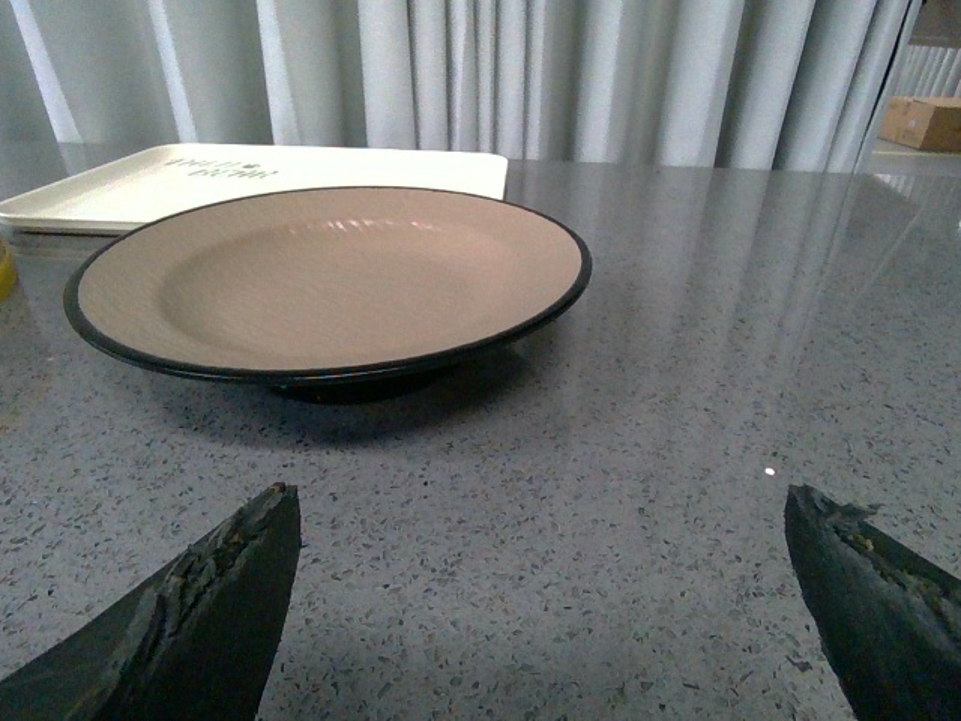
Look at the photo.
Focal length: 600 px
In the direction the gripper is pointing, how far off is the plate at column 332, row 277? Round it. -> about 23 cm
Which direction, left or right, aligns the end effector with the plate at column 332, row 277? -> left
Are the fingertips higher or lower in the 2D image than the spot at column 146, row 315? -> lower
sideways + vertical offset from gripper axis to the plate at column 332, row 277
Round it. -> 9 cm left, 5 cm down
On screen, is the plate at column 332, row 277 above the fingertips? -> yes
